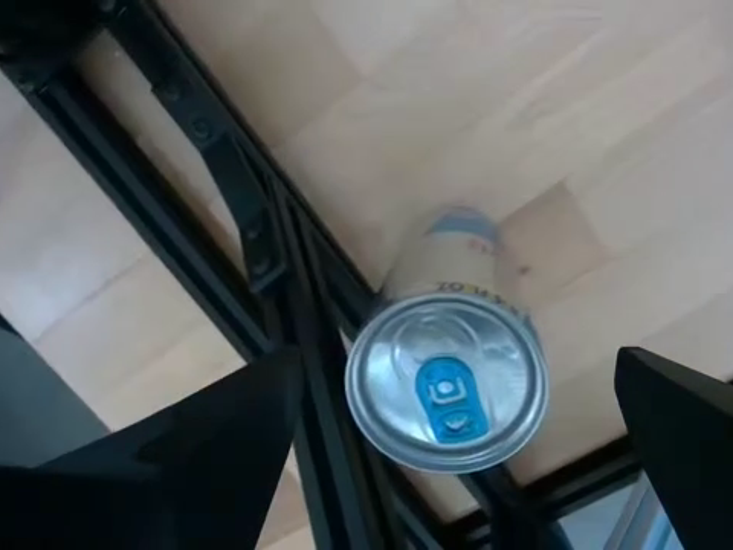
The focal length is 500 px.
Looking through the camera, the surface at (164, 310) is about 0.289 m away.
The segment joining the surface at (643, 292) and the surface at (489, 428) has a length of 0.159 m.
From where the picture was taken, the surface at (203, 84) is about 0.227 m away.
Of the surface at (173, 165) and the surface at (680, 135), the one nearer the lens is the surface at (680, 135).
